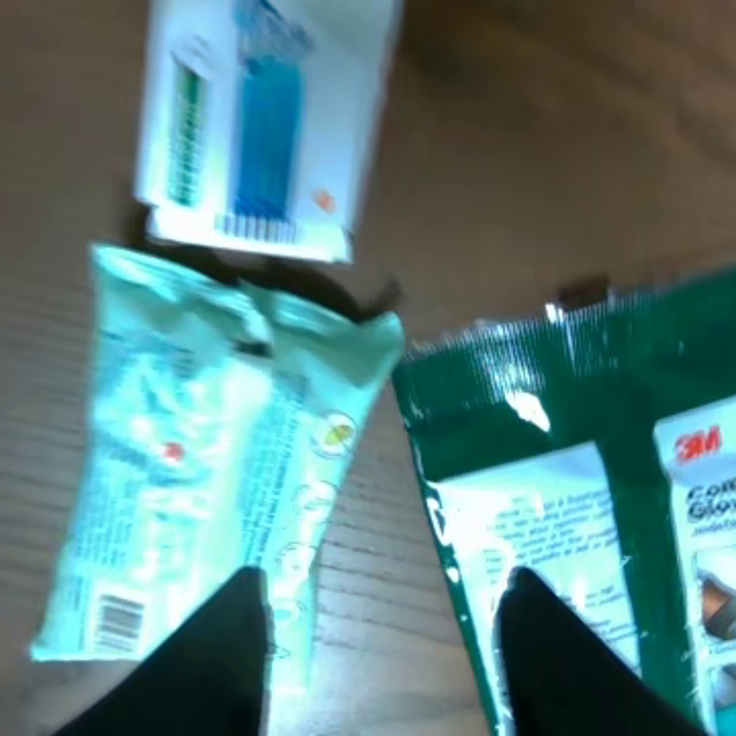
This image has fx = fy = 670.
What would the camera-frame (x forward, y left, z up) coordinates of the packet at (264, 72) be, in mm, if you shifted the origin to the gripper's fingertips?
(60, 26, 103)
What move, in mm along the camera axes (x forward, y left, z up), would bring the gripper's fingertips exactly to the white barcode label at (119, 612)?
(94, 73, -36)
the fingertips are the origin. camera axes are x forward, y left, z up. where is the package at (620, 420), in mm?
(109, -76, 18)
